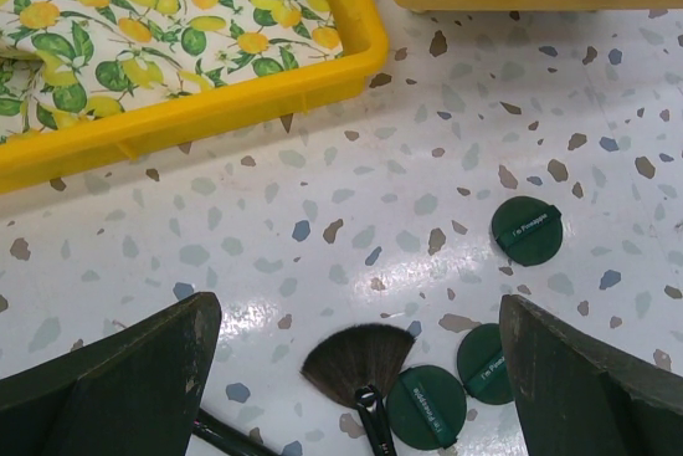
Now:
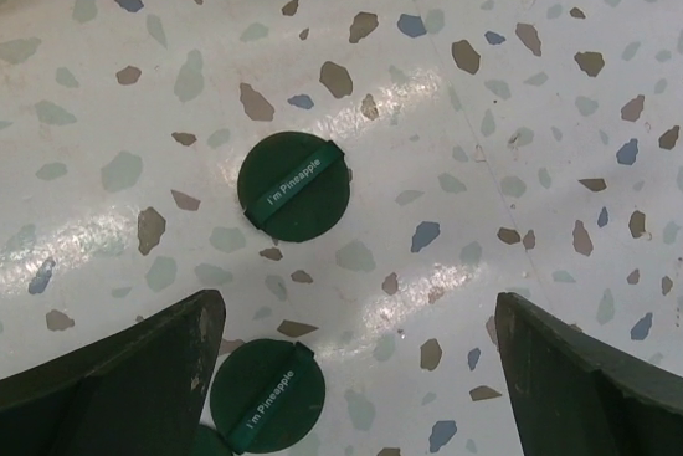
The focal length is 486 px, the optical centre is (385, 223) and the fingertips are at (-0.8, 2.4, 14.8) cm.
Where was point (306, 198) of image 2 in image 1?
[533, 238]
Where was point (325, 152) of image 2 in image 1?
[549, 211]
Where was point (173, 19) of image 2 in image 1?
[466, 125]
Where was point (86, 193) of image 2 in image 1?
[404, 213]
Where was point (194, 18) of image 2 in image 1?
[477, 125]
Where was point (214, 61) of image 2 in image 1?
[485, 150]
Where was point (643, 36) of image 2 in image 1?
out of view
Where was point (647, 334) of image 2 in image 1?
out of view
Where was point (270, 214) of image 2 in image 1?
[513, 241]
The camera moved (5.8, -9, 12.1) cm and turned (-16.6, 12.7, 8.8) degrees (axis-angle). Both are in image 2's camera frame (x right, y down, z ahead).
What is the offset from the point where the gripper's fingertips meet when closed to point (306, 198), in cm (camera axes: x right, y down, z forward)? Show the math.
Same point in image 1: (533, 238)
Lens distortion: small
Corrected for the turn = (533, 238) rotated by (16.6, -12.7, -8.8) degrees = (414, 82)
Parallax in y = 82 - 198 = -116 px
Pixels from centre = 82 - 223 = -141 px
Depth = (focal length * move down - pixels from centre * move ahead) / parallax = (486 * (-9) - (-141) * 12.1) / (-116) = (-4374 - (-1706.1)) / (-116) = -2667.9 / (-116) = 23.0 cm
Right of the camera = (x - centre x) * depth / focal length = (306 - 385) * 23.0 / 486 = -3.7 cm
Down from the camera = (y - centre y) * depth / focal length = (198 - 223) * 23.0 / 486 = -1.2 cm
Offset = (right, down, depth) - fingertips = (-3.7, -1.2, 23.0) - (-0.8, 2.4, 14.8) = (-2.9, -3.6, 8.2) cm
Between the fingers? no
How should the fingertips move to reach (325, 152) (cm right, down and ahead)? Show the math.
Same point in image 1: (549, 211)
Lens distortion: small
Corrected for the turn = (549, 211) rotated by (16.6, -12.7, -8.8) degrees = (426, 52)
Parallax in x = 426 - 325 = 101 px
Pixels from centre = 426 - 385 = 41 px
Depth = (focal length * move right - pixels from centre * move ahead) / parallax = (486 * 5.8 - 41 * 12.1) / 101 = (2818.8 - 496.1) / 101 = 2322.7 / 101 = 23.0 cm
Right of the camera = (x - centre x) * depth / focal length = (325 - 385) * 23.0 / 486 = -2.8 cm
Down from the camera = (y - centre y) * depth / focal length = (152 - 223) * 23.0 / 486 = -3.4 cm
Offset = (right, down, depth) - fingertips = (-2.8, -3.4, 23.0) - (-0.8, 2.4, 14.8) = (-2.0, -5.8, 8.2) cm
Between the fingers? no
